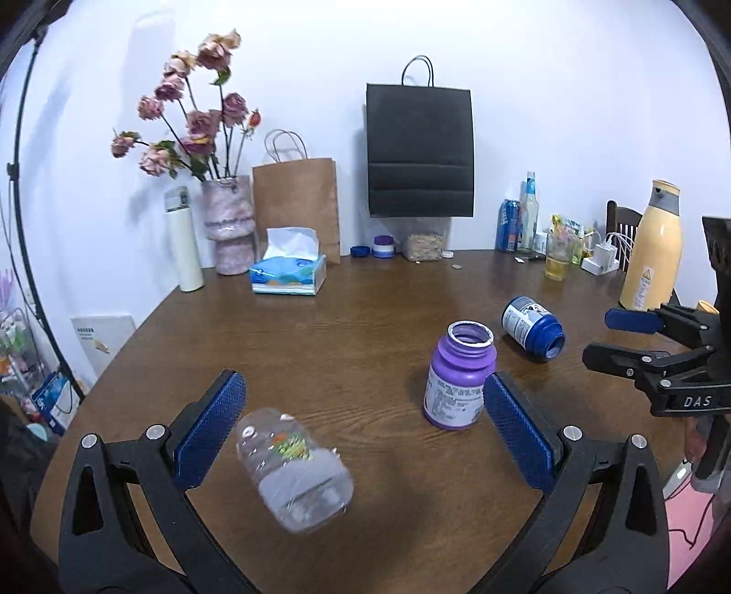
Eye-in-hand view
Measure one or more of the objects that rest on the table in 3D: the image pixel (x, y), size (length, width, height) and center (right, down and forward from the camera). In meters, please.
1. clear plastic jar: [304, 484], [0.084, 0.062, 0.064], [-0.058, 0.133, 0.183] m

